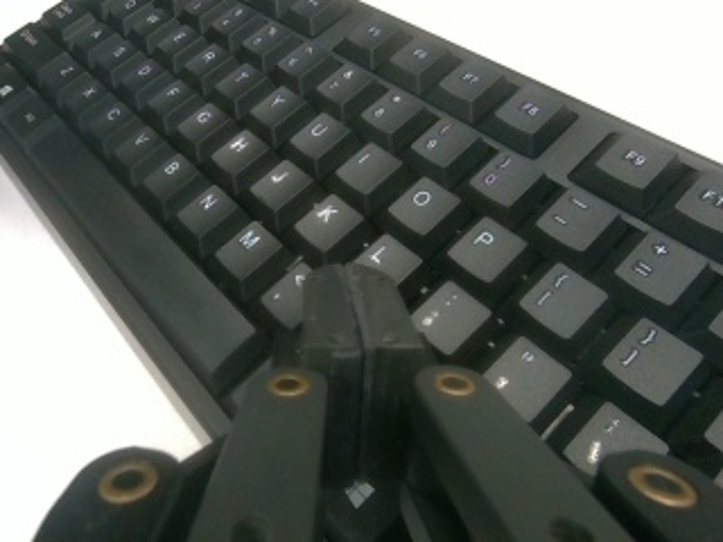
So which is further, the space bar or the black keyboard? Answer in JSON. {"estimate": "black keyboard"}
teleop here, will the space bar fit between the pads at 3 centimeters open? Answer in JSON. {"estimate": true}
